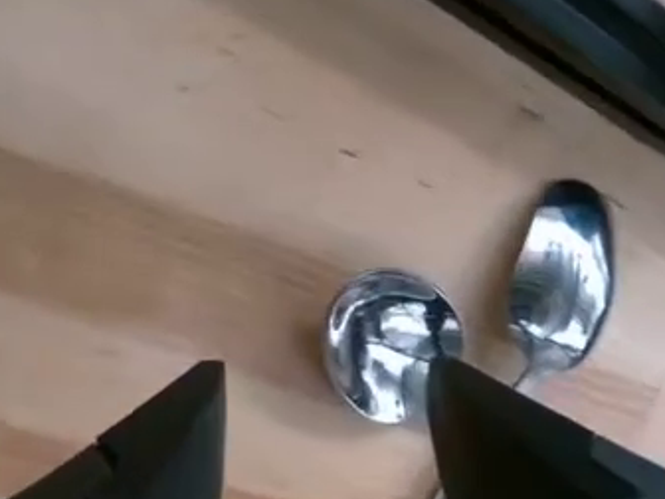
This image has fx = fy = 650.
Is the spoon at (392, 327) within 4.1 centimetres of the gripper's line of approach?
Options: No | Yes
Yes
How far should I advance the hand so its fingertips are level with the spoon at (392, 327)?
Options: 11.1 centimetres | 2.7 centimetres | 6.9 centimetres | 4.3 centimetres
4.3 centimetres
